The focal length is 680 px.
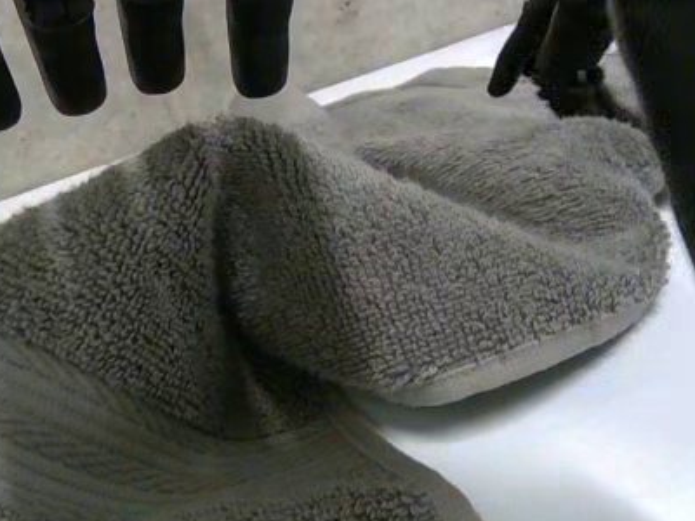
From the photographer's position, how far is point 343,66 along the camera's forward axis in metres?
0.780

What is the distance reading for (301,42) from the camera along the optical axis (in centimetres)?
75.3

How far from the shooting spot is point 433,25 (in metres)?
0.815

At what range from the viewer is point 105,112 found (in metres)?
0.683

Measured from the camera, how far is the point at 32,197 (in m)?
0.648

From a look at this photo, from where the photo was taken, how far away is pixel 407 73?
0.750 meters

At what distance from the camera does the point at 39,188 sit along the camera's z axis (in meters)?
0.668

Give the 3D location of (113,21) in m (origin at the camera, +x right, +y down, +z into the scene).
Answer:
(-0.229, -0.234, 0.664)

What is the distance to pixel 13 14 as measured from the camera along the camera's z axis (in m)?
0.624

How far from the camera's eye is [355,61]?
0.786 metres
